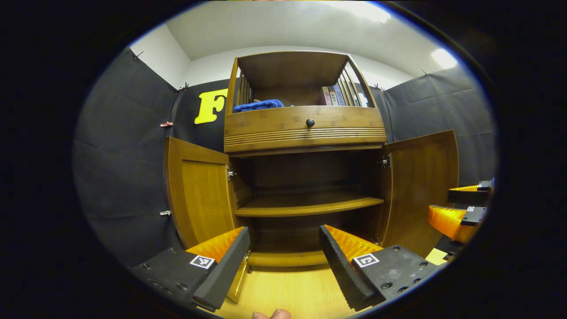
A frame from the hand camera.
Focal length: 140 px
<question>The spot at (327, 92) farther than the spot at (284, 130) by, in cm?</question>
<answer>It's 23.8 cm deeper.</answer>
<question>Could you estimate how far the blue cloth at pixel (259, 106) is from the camera, in cm?</question>
<answer>Somewhere near 49.5 cm.</answer>
<question>Length of the straight line joining the small dark knob at pixel (310, 122) and the spot at (292, 116), in cm?</question>
<answer>6.7 cm or so.</answer>
<question>Which of the spot at (197, 194) or the small dark knob at pixel (310, 122) is the shorter distance from the camera?</question>
<answer>The spot at (197, 194) is nearer the lens.</answer>
<question>Is it the case that the spot at (390, 117) is closer to the camera than the spot at (253, 163)?</question>
<answer>No</answer>
<question>ok so the spot at (292, 116) and the spot at (181, 87), which one is further away from the camera in this shot</question>
<answer>The spot at (181, 87) is the more distant one.</answer>
<question>Measure the straight-line distance from the blue cloth at pixel (259, 106) to the spot at (390, 117). (in cm)</question>
<answer>Somewhere around 115.2 cm.</answer>
